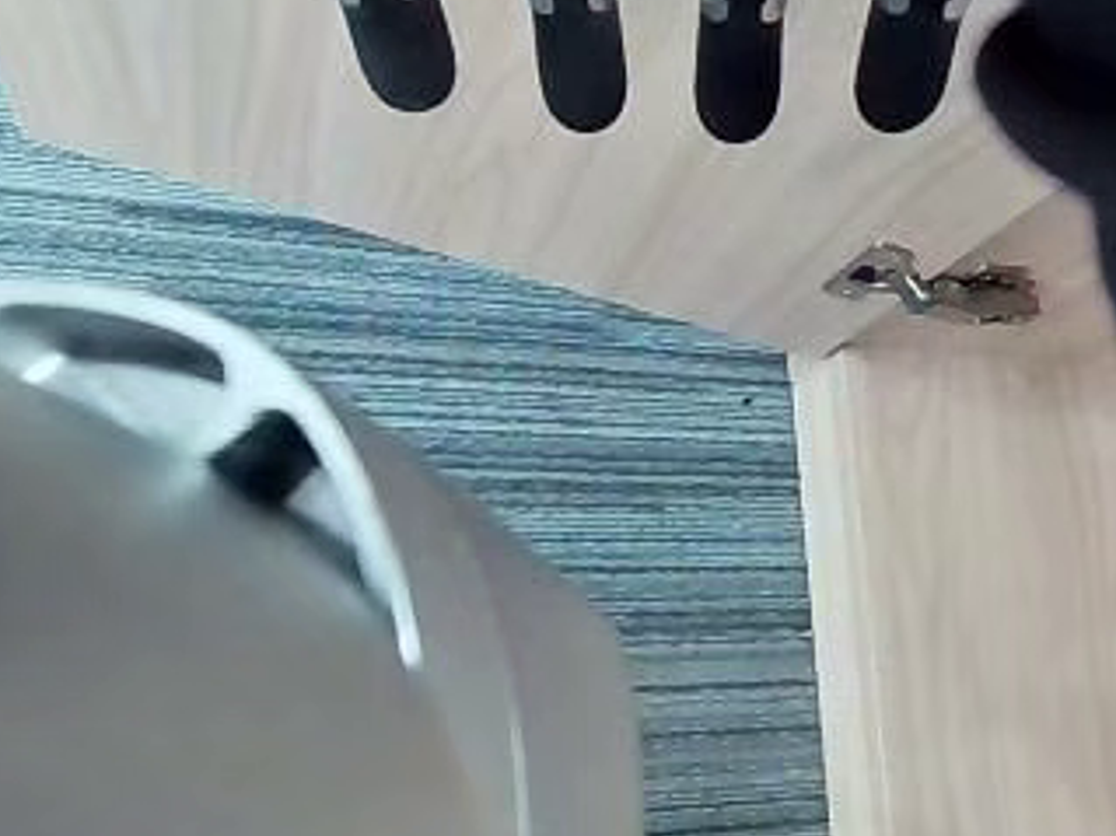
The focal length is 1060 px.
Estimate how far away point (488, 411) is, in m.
0.613
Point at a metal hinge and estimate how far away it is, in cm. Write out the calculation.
Position in the image: (928, 288)
Edges: (844, 267), (1037, 304)
Size in pixels = sqrt((1037 - 844)^2 + (304 - 267)^2) = 197 px
True size ≈ 10.5 cm
Distance = focal length * true size / size in pixels = 1060 * 10.5 / 197 = 56.5 cm
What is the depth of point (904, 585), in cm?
59.2
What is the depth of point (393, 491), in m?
0.091
